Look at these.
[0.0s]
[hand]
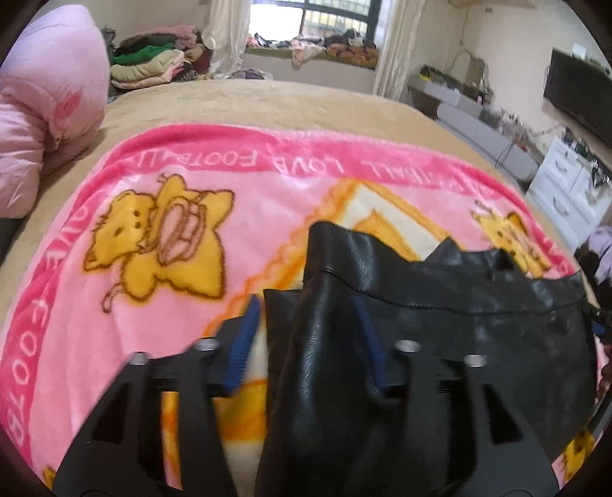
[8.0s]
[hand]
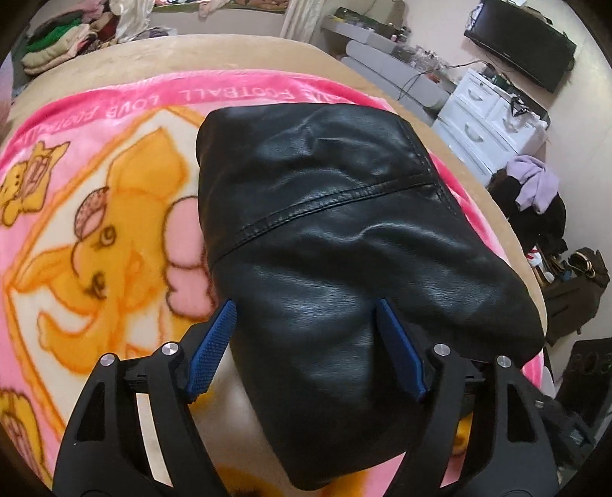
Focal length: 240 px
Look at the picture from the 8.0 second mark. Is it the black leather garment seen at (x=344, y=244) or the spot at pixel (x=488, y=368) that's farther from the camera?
The black leather garment seen at (x=344, y=244).
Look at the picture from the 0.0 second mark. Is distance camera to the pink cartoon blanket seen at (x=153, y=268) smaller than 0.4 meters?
Yep.
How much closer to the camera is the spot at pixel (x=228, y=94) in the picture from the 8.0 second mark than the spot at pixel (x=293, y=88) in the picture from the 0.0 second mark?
0.623 meters.
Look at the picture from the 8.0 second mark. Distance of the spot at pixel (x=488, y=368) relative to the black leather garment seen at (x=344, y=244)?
About 0.094 meters.
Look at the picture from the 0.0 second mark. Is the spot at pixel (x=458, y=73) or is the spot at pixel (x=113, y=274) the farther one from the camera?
The spot at pixel (x=458, y=73).
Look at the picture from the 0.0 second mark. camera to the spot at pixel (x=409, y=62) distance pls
About 1.814 meters.
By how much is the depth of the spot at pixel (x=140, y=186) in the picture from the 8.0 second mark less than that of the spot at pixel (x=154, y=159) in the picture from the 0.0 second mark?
0.113 meters.
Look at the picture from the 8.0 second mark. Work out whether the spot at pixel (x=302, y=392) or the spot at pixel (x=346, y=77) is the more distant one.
The spot at pixel (x=346, y=77).
